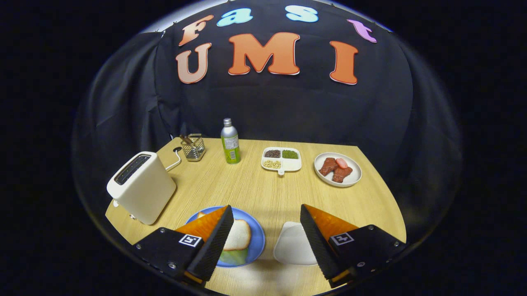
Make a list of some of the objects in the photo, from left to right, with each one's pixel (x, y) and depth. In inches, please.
- metal wire basket: [195, 151]; 21.6 in
- green bottle: [229, 133]; 18.5 in
- bread slice: [239, 237]; 9.3 in
- blue plate: [256, 245]; 9.5 in
- white divided dish: [287, 165]; 20.5 in
- white divided dish: [292, 246]; 9.5 in
- brown meat piece: [330, 164]; 19.6 in
- brown meat piece: [339, 174]; 17.8 in
- white round plate: [355, 176]; 17.8 in

